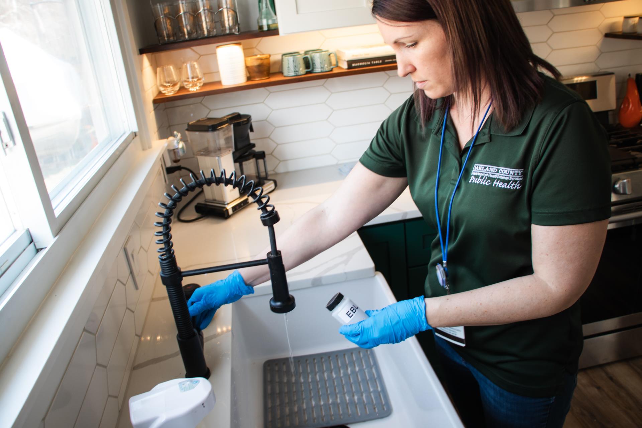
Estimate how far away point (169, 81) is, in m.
1.990
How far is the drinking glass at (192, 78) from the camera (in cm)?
198.6
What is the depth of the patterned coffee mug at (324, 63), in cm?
205.7
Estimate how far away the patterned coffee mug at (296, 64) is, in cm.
203.7
